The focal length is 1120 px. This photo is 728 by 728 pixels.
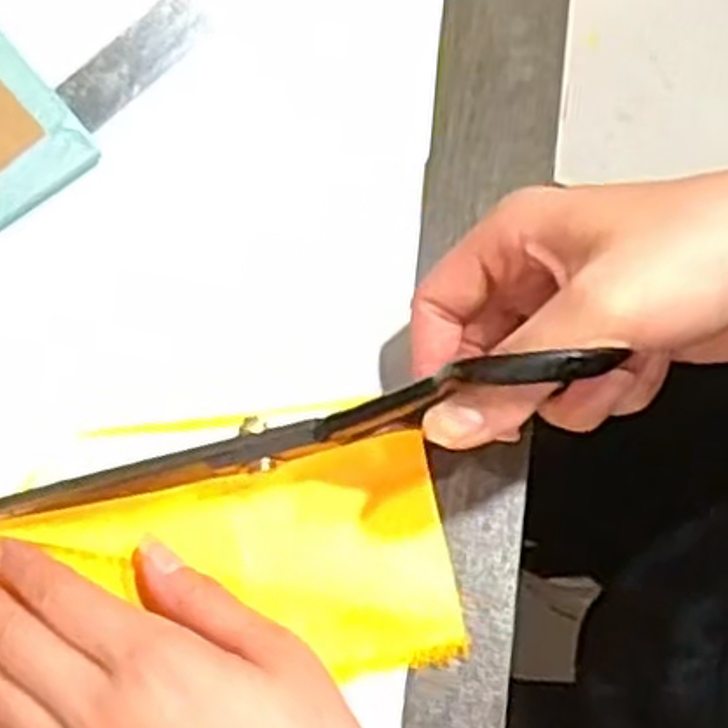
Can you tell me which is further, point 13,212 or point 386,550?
point 13,212

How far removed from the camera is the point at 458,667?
0.366 metres

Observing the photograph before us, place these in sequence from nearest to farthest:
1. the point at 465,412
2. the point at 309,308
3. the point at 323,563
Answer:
the point at 465,412 → the point at 323,563 → the point at 309,308

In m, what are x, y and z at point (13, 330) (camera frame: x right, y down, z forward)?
(-0.128, -0.011, 0.410)

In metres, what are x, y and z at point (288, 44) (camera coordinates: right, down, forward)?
(-0.029, -0.124, 0.453)

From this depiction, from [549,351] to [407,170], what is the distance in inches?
5.75

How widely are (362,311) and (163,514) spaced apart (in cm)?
10.4

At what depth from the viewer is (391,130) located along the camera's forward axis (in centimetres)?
44.0

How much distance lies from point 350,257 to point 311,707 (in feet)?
0.565

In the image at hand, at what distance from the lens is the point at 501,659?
36.9 centimetres

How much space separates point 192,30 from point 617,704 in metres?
0.331

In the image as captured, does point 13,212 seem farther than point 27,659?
Yes

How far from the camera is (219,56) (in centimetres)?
45.5

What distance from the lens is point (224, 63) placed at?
1.490 ft

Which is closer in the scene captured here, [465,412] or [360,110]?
[465,412]

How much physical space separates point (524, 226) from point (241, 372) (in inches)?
4.76

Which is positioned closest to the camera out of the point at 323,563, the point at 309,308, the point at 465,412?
the point at 465,412

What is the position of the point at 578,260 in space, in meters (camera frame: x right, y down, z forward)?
(0.063, -0.030, 0.333)

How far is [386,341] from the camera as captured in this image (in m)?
0.410

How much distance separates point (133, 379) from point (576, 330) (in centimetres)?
17.4

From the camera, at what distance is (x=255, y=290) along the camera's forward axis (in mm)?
421

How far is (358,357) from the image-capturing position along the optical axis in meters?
0.410

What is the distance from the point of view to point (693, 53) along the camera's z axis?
4.331 feet
